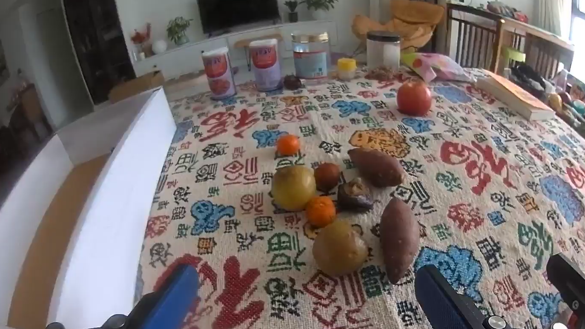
A list of the two items meant to run from left to right was accidentally written right to left. Which item heads that mistaken list, the red apple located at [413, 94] or the yellow-green fruit located at [294, 188]?
=> The red apple.
After rotating the image 180 degrees, does the yellow-green fruit located at [294, 188] appear to the left of the red apple?
=> No.
In a top-to-bottom list of what's in the photo, would the yellow-green fruit located at [294, 188] be placed ahead of the red apple?
=> No.
If the camera faces along -z, as in OpenGL, which would have the smaller z coordinate, the red apple or the yellow-green fruit located at [294, 188]?
=> The red apple.
